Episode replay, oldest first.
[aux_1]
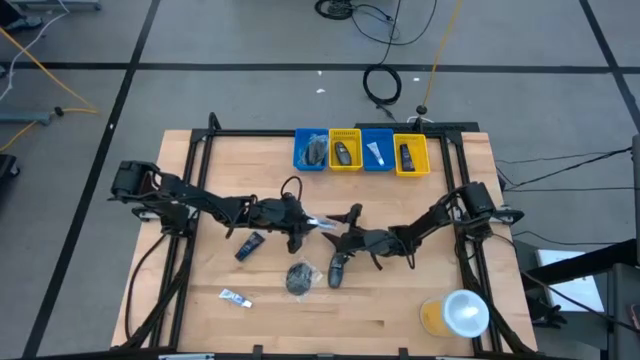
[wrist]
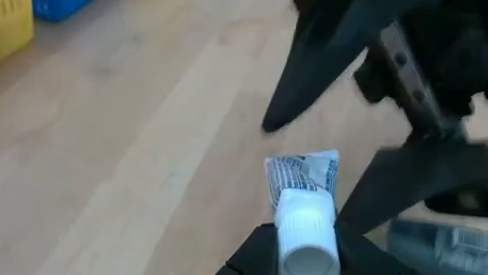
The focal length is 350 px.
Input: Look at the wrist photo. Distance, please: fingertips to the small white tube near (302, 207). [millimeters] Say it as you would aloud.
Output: twelve millimetres
